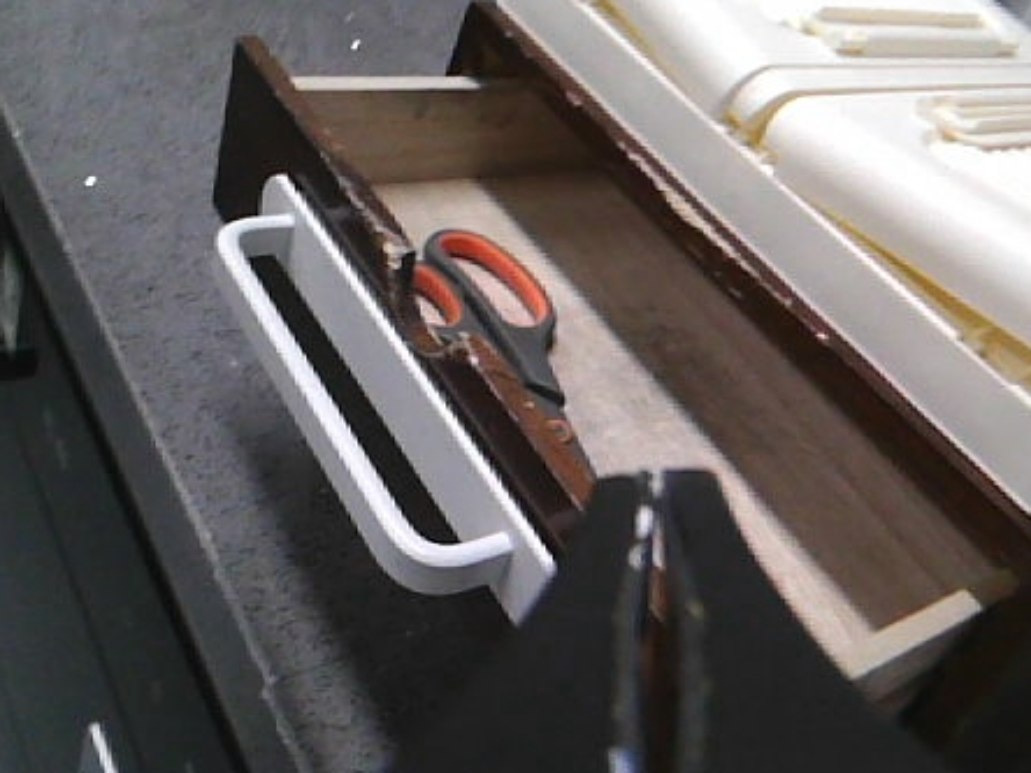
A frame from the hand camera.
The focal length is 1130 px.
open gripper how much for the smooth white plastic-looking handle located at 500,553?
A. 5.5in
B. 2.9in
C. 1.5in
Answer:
C. 1.5in
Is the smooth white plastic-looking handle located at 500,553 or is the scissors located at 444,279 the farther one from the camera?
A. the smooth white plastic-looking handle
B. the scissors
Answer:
B. the scissors
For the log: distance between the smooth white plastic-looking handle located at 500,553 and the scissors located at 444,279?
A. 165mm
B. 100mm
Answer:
A. 165mm
